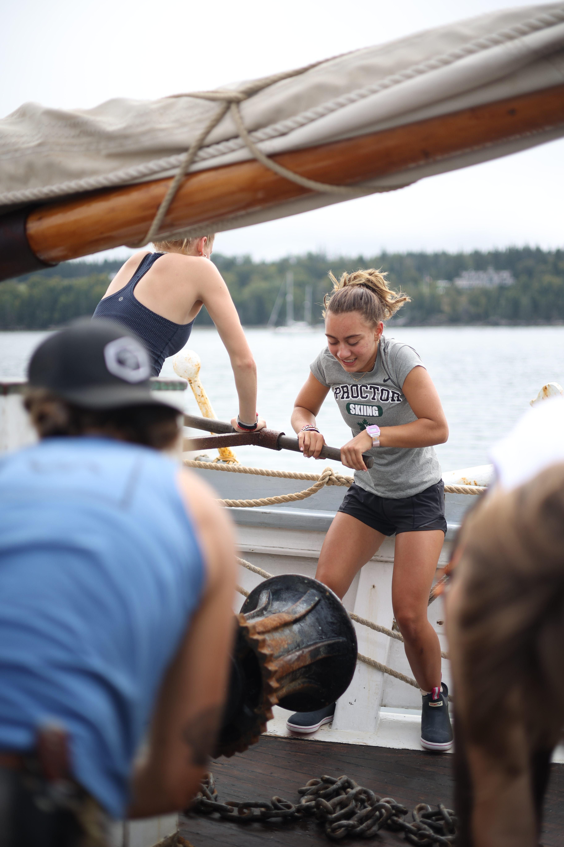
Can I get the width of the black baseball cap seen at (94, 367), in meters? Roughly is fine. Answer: For the black baseball cap seen at (94, 367), the width is 0.19 m.
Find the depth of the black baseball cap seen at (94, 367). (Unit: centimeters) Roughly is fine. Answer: From where the picture was taken, the black baseball cap seen at (94, 367) is about 177 cm away.
